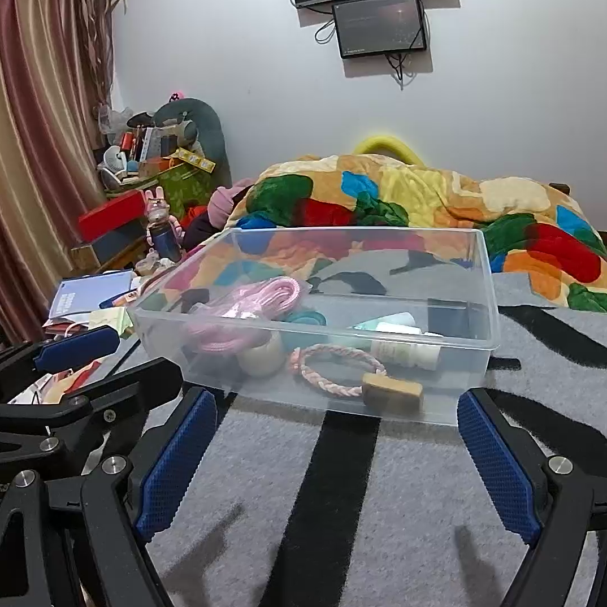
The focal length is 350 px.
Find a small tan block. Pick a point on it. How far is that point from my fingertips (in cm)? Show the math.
Where the fingertips would meet: at (335, 398), depth ≈ 12.9 cm
Small tan block: at (393, 392), depth ≈ 20.2 cm
Forward = object depth - fingertip depth = 20.2 - 12.9 = 7.3 cm
Right of the fingertips ≈ 3.5 cm
Down from the fingertips ≈ 1.7 cm
Total distance = √(forward² + right² + down²) = √(7.3² + 3.5² + 1.7²) = 8.3 cm
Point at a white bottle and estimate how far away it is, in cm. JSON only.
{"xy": [404, 351], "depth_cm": 18.1}
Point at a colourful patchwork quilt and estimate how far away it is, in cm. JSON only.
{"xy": [426, 199], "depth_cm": 80.7}
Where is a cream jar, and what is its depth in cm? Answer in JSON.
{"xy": [263, 357], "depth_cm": 21.8}
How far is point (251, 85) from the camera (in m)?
1.543
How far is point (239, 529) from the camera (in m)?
0.160
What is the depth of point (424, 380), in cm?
18.9
